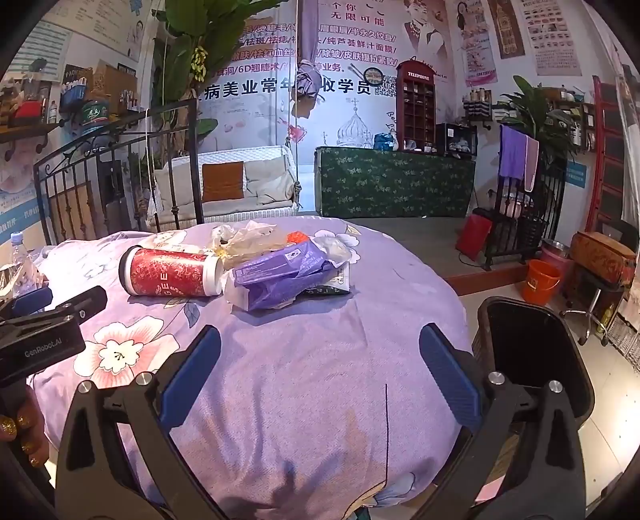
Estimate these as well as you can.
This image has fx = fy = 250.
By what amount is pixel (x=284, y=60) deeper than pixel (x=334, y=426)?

~189.7 cm.

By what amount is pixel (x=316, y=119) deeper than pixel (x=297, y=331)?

~215.4 cm.

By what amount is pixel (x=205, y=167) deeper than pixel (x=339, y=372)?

~157.9 cm.

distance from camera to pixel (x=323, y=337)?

~27.9 cm.

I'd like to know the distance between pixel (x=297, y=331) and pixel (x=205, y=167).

~199.1 cm.

